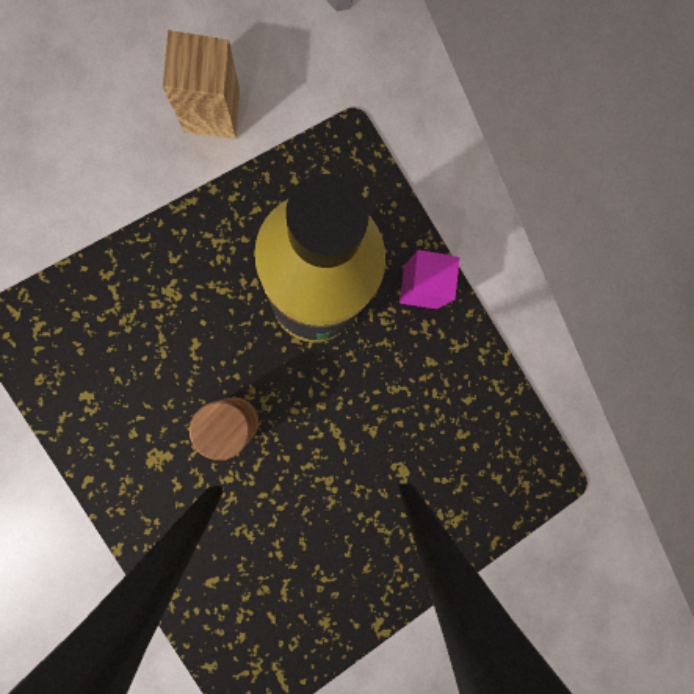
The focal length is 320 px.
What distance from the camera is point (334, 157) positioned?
0.26 m

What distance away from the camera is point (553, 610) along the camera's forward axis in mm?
248

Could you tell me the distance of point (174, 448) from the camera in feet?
0.72

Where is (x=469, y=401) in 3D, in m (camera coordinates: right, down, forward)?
(0.095, 0.046, 0.254)

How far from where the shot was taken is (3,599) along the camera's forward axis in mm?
195

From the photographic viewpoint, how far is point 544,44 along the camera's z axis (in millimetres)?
1142

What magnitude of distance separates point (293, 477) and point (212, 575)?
89 millimetres

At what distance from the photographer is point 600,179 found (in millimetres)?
1121

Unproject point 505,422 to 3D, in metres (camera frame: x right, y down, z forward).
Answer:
(0.125, 0.062, 0.257)

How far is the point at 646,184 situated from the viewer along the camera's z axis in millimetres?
1144

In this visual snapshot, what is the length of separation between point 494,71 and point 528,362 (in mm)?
1256

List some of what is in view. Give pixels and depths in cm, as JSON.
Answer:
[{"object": "cube", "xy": [430, 279], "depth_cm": 22.8}, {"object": "bottle", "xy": [326, 245], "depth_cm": 11.7}, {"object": "cylinder", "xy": [223, 428], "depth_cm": 18.7}]

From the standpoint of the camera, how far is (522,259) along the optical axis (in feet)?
0.91
